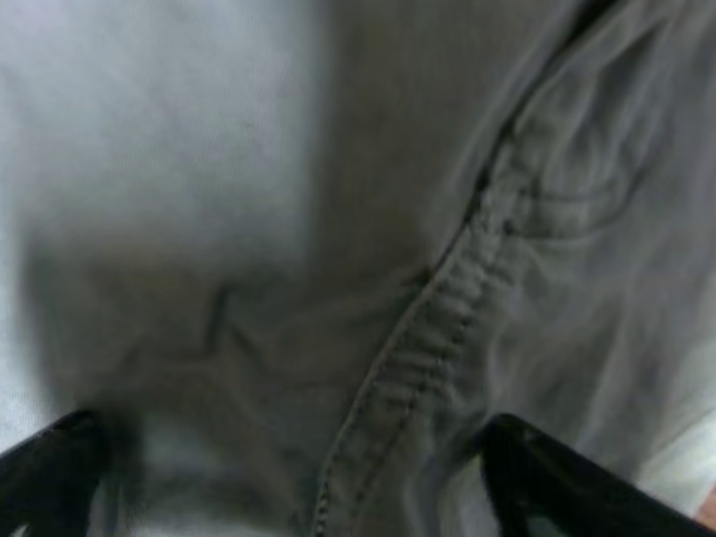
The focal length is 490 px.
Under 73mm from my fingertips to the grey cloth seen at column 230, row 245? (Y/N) Y
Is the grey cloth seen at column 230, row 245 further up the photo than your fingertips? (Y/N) Y
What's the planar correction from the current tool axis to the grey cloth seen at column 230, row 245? left: 13mm; up: 32mm
